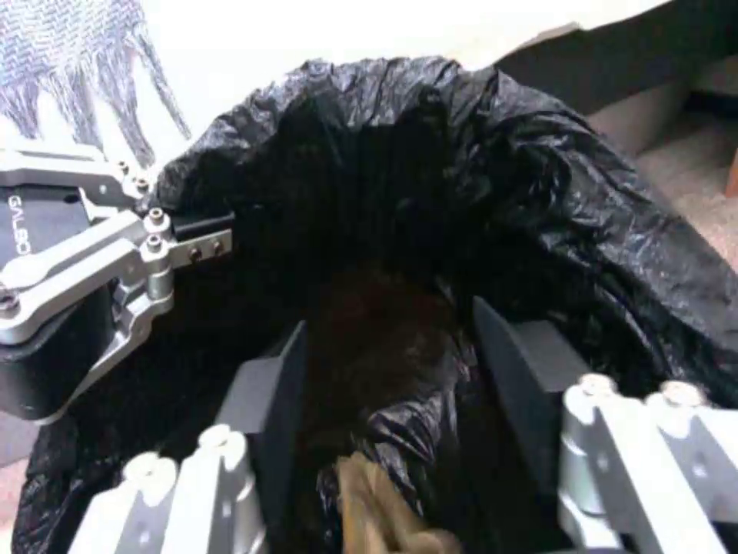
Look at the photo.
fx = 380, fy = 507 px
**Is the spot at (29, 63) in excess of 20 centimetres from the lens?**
Yes.

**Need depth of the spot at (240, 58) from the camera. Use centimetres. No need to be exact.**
42 centimetres.

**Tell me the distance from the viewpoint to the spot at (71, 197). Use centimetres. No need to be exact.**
16 centimetres.

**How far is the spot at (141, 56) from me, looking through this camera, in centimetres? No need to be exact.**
39 centimetres.

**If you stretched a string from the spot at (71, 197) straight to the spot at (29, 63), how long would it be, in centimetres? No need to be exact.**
32 centimetres.

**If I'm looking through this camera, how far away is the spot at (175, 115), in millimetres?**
410 millimetres.

